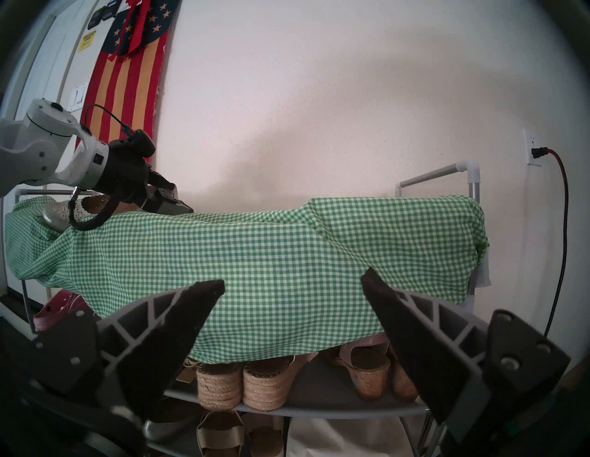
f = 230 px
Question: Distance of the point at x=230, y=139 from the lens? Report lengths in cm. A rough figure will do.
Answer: 60 centimeters

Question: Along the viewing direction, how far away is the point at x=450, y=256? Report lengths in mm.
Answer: 222 millimeters

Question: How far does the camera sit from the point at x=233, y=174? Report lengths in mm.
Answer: 597 millimeters

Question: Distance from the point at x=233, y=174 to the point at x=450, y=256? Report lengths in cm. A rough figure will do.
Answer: 52 centimeters

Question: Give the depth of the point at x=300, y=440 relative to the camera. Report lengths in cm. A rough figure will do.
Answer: 32 centimeters

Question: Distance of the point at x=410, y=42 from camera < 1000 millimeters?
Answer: yes

